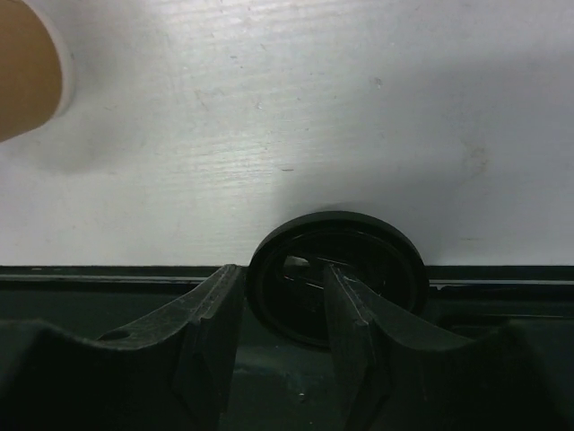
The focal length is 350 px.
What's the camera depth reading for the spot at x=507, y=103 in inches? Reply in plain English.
Approximately 5.7 inches.
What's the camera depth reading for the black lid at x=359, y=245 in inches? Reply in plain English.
Approximately 6.4 inches.
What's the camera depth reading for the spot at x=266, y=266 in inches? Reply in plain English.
Approximately 6.6 inches.
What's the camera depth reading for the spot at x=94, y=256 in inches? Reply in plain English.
Approximately 8.9 inches.
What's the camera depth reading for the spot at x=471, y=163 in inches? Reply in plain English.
Approximately 6.2 inches.
